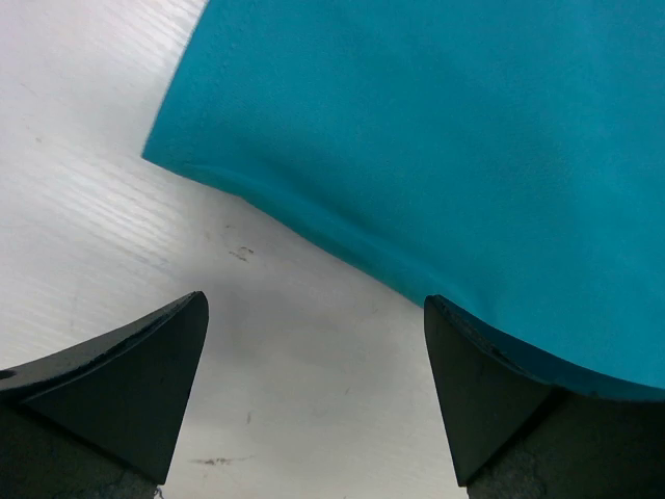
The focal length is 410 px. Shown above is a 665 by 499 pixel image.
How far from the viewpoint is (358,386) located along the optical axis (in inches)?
7.77

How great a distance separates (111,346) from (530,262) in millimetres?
175

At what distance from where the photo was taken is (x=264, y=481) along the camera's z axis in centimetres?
20.5

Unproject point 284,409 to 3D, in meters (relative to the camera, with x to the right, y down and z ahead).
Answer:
(-0.022, 0.074, 0.195)

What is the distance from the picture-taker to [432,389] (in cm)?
20.4

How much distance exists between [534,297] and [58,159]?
213 mm

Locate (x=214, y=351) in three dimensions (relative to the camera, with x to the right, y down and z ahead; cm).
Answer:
(-5.2, 4.3, 18.1)

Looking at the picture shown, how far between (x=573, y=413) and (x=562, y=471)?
1.2 cm

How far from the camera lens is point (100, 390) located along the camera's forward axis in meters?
0.081

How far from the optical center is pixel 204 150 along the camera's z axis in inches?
6.18

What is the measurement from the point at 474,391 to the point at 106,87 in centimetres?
15.7

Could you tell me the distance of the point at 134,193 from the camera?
15.9cm

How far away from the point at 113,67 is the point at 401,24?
10.8 centimetres

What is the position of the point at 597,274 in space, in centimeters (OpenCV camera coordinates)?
(13.1, 1.0, 19.8)

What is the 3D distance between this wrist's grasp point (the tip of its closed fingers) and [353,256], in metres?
0.036

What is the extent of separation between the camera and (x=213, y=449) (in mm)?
195

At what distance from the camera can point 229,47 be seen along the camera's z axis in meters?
0.149

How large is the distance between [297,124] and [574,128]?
0.120m

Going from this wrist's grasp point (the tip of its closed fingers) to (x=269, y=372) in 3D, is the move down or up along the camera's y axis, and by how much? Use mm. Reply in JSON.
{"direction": "down", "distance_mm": 38}

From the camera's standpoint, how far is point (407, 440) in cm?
21.1

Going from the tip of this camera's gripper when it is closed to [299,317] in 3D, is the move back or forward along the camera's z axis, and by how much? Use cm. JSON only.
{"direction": "forward", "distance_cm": 3.4}

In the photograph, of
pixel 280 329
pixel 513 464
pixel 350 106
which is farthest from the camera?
pixel 280 329

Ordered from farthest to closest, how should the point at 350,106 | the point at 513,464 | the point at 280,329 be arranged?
the point at 280,329 > the point at 350,106 > the point at 513,464

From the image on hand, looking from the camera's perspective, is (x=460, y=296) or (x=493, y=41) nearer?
(x=493, y=41)

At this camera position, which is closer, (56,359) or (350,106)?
(56,359)

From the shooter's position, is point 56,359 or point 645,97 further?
point 645,97

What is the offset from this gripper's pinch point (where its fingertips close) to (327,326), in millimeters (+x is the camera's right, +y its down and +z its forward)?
(4, 16, 37)
